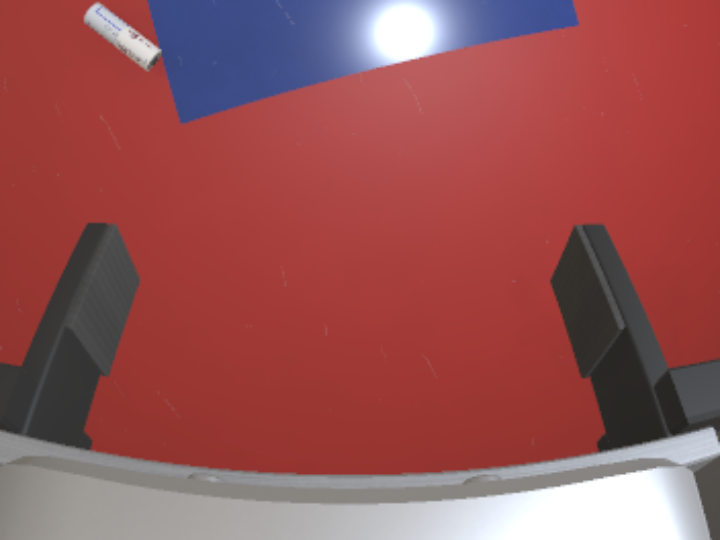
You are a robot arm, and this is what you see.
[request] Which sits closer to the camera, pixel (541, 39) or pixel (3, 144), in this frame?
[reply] pixel (3, 144)
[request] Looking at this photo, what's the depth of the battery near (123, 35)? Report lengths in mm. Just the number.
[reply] 283
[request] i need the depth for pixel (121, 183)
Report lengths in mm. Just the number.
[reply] 334
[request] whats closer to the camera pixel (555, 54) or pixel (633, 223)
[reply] pixel (555, 54)
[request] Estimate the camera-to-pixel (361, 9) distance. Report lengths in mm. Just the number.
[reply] 327
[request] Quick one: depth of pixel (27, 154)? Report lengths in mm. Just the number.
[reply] 310
